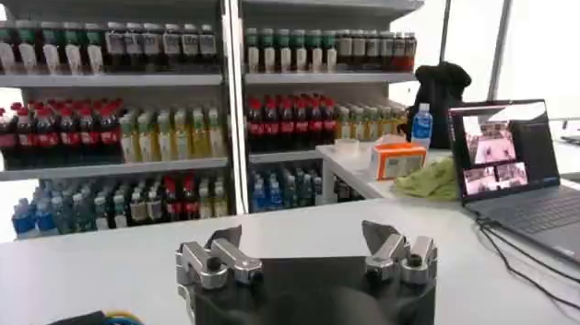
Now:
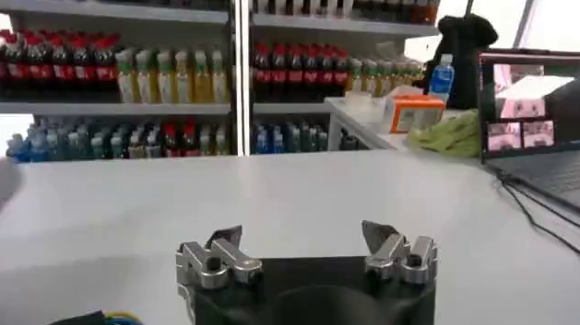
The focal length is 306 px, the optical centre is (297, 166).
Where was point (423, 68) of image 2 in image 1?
[406, 112]
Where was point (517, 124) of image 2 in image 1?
[492, 168]
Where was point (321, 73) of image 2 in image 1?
[311, 122]
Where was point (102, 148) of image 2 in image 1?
[105, 207]
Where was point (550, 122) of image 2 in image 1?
[522, 164]
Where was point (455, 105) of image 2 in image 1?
[437, 146]
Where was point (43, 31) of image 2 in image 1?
[52, 101]
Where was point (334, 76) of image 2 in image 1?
[324, 124]
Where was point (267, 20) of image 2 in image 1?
[258, 78]
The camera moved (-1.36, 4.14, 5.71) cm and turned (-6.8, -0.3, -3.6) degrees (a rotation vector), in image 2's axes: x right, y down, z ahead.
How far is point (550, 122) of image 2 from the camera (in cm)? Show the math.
In image 1: (522, 164)
Lens distortion: small
Corrected for the turn = (522, 164) rotated by (6.8, 0.3, 3.6) degrees = (526, 142)
Disparity in x = 526 - 550 = -24 px
Pixels from centre = 526 - 297 = 229 px
Depth = (focal length * move right - pixels from centre * move ahead) / disparity = (306 * (-1.36) - 229 * 5.71) / (-24) = (-416.16 - 1307.59) / (-24) = -1723.75 / (-24) = 71.8 cm
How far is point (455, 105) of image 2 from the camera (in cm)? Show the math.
In image 1: (437, 146)
Lens distortion: small
Corrected for the turn = (437, 146) rotated by (6.8, 0.3, 3.6) degrees = (443, 118)
Disparity in y = 118 - 105 = 13 px
Pixels from centre = 118 - 166 = -48 px
Depth = (focal length * move down - pixels from centre * move ahead) / disparity = (306 * 4.14 - (-48) * 5.71) / 13 = (1266.84 - (-274.08)) / 13 = 1540.92 / 13 = 118.5 cm
